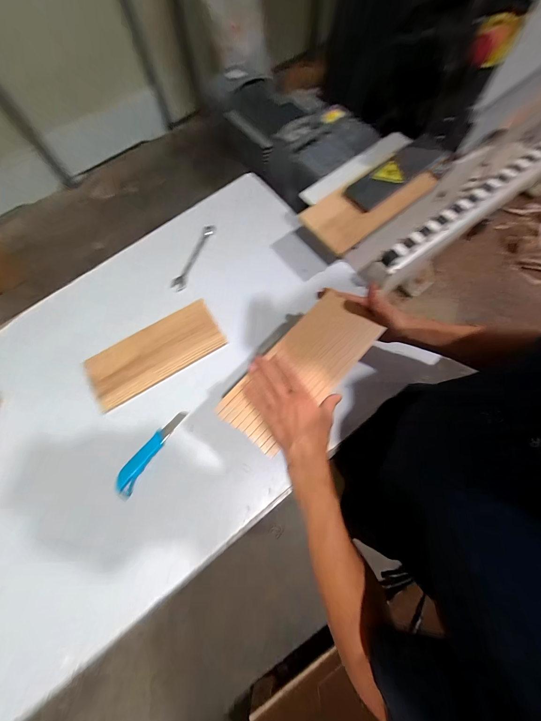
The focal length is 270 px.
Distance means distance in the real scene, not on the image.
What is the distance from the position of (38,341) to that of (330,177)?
783 mm

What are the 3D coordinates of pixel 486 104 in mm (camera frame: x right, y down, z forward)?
(442, -524, 548)

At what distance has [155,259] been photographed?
0.661m

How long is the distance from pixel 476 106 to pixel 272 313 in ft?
1.927

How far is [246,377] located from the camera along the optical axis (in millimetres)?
445

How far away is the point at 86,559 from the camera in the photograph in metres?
0.517

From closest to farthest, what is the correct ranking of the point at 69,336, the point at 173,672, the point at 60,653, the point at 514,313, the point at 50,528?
the point at 60,653
the point at 50,528
the point at 69,336
the point at 173,672
the point at 514,313

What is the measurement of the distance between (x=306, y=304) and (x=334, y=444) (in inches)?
13.65

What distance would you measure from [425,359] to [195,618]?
192.1 cm

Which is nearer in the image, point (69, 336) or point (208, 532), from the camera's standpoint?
point (208, 532)

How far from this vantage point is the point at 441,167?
63.2cm

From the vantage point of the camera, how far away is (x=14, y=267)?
1855 millimetres

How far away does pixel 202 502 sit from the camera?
0.526 m

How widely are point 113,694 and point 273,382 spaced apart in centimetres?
185.2

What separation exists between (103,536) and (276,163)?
0.968 metres

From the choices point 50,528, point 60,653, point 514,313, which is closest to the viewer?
point 60,653

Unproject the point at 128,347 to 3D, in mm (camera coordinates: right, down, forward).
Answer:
(-316, -29, 595)

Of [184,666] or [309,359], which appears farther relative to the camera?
[184,666]

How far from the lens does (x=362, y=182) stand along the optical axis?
0.606 meters

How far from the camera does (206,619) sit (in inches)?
60.65

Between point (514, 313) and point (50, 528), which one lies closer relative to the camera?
point (50, 528)

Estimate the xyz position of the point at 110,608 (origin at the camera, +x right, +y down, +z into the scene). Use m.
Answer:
(-0.287, 0.446, 0.481)

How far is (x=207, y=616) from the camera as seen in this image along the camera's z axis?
1.551 metres
